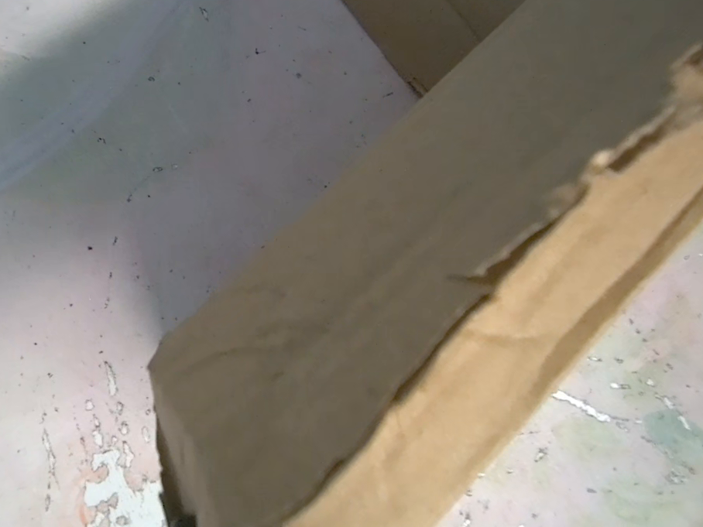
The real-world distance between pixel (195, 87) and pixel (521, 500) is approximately 27 centimetres.
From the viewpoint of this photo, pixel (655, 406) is 34 centimetres away.
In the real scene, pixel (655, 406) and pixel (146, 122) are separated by 31 centimetres, point to point.
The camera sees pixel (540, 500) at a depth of 31 centimetres.
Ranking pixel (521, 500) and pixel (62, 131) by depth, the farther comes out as pixel (521, 500).
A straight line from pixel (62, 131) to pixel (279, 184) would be 12 centimetres long.
